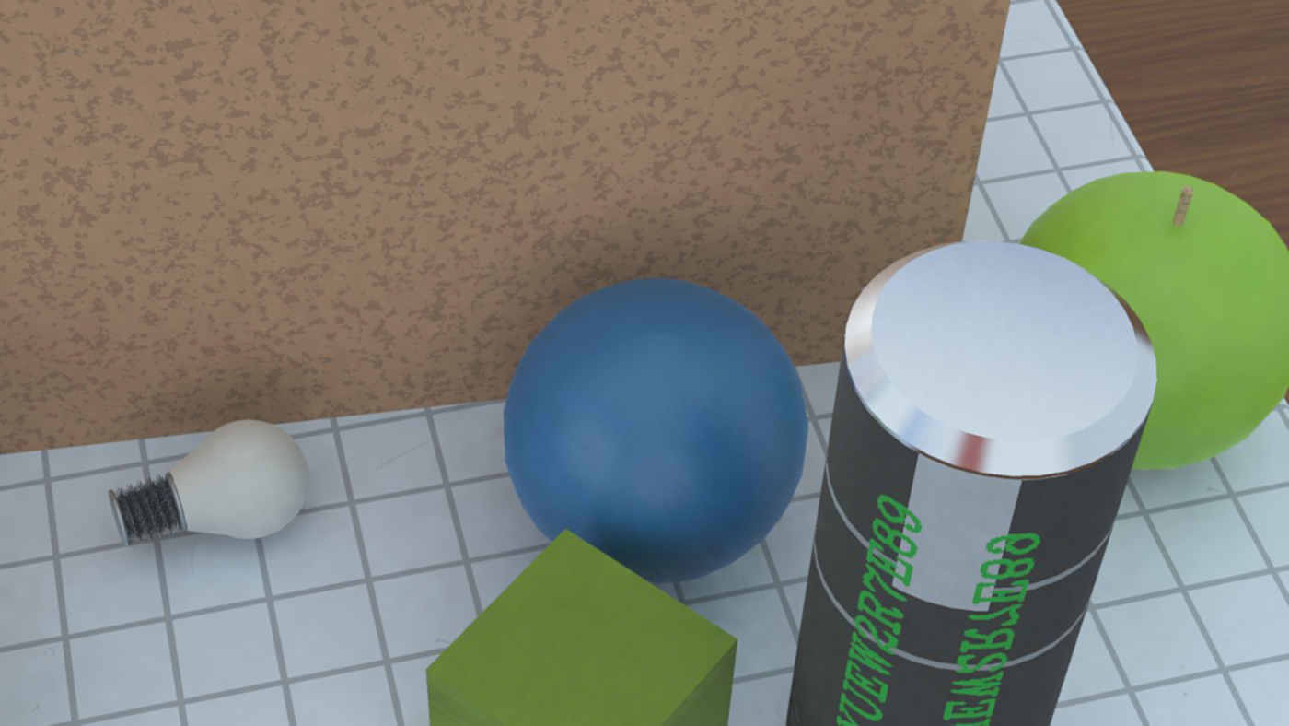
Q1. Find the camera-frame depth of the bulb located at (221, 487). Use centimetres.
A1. Around 49.6 cm

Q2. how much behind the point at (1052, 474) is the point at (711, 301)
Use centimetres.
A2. Around 11.3 cm

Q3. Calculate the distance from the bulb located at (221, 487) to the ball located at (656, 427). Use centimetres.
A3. Around 10.2 cm

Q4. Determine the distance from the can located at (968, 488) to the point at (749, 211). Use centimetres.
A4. Around 15.1 cm

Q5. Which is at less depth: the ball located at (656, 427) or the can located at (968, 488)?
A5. The can

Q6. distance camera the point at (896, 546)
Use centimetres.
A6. Around 39.2 cm

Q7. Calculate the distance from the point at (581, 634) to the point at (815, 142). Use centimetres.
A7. Around 12.3 cm

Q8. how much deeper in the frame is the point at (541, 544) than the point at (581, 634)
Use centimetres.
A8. Around 6.8 cm

